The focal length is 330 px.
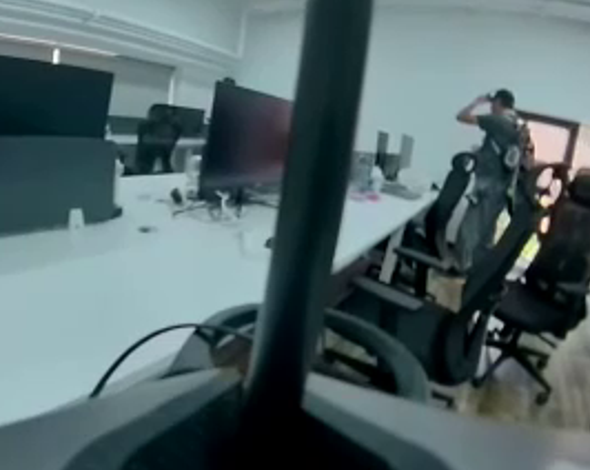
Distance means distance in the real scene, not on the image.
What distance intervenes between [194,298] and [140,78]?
13.729 feet

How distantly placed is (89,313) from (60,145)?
508 mm

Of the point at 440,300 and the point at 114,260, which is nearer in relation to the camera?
the point at 114,260

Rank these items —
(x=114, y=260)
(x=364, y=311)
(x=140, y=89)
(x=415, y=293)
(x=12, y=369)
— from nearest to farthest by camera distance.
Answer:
(x=12, y=369)
(x=114, y=260)
(x=364, y=311)
(x=415, y=293)
(x=140, y=89)

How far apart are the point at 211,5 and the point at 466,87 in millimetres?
3466

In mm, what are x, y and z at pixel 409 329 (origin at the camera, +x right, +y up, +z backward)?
(437, -356, -1248)

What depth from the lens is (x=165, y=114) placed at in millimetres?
3184

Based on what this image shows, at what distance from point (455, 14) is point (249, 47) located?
2.816 m

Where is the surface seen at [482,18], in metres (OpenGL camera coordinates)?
(2.218, 2.399, -3.237)

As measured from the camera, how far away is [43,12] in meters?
2.384

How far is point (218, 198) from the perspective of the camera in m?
1.239

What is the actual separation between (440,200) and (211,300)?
7.258 feet

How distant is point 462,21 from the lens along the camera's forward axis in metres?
3.340

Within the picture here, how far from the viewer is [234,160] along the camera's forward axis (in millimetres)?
1172

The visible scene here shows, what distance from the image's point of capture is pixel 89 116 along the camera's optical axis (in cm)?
92.8

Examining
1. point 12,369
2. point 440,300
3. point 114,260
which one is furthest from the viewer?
point 440,300

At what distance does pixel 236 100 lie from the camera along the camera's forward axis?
3.540 feet

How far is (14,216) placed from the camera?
2.183 ft

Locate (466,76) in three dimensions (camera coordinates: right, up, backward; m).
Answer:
(1.985, 1.746, -3.438)

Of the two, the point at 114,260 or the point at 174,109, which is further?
the point at 174,109

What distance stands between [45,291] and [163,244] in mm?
355

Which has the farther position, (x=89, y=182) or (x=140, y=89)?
(x=140, y=89)

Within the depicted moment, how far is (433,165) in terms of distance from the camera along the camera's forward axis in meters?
3.736
